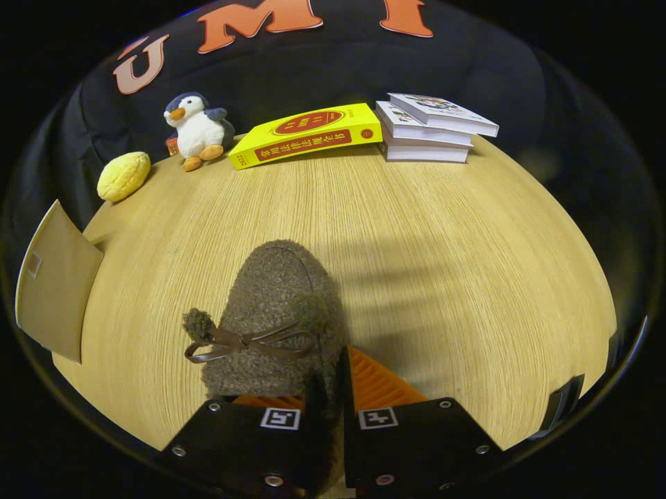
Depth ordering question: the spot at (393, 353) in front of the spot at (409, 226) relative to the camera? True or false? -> true
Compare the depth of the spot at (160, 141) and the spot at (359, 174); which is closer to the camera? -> the spot at (359, 174)
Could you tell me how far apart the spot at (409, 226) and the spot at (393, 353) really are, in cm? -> about 14.6 cm
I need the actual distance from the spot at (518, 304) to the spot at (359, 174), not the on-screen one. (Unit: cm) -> about 26.8 cm
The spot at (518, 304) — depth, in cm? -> about 15.7 cm
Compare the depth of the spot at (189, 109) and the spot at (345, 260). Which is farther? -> the spot at (189, 109)
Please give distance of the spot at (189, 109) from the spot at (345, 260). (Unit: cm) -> about 48.5 cm
